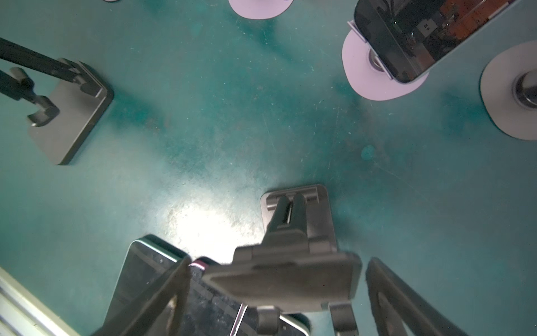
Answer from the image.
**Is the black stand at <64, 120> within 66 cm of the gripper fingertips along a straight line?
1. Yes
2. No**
1. Yes

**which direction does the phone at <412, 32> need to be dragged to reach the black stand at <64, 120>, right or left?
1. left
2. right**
1. left

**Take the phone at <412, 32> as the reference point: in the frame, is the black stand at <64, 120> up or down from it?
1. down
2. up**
1. down

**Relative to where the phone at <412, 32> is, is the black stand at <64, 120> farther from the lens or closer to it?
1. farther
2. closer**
1. farther

